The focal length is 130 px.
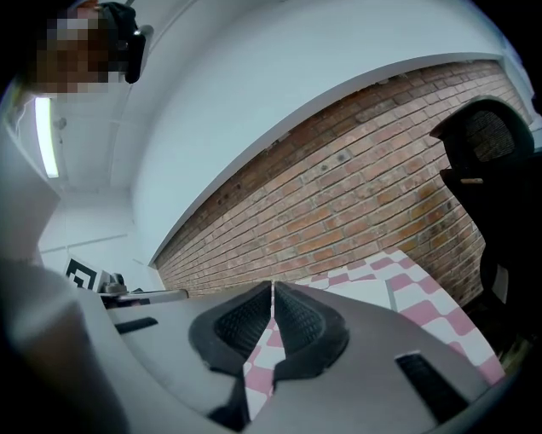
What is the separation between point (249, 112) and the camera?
50.2 cm

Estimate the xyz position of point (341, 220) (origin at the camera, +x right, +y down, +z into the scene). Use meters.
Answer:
(0.303, 0.015, 0.515)

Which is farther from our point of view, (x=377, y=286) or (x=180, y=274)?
(x=180, y=274)

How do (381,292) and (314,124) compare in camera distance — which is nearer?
(381,292)

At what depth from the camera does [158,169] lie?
1016 mm

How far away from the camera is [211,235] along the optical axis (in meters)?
0.90

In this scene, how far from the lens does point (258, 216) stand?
2.288 feet

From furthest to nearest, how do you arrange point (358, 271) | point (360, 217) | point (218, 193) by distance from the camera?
point (218, 193) > point (360, 217) > point (358, 271)

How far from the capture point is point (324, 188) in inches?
21.00

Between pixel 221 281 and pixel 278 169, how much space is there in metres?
0.91

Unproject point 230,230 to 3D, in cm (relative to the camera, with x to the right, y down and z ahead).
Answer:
(-25.9, 8.8, 80.3)

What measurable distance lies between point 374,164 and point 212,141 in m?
0.80

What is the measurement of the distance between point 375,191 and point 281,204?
0.42 meters

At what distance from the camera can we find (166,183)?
92.6 centimetres

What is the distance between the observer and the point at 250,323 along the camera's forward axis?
73 millimetres

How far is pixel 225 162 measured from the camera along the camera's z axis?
23.28 inches

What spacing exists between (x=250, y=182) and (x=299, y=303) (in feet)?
2.26
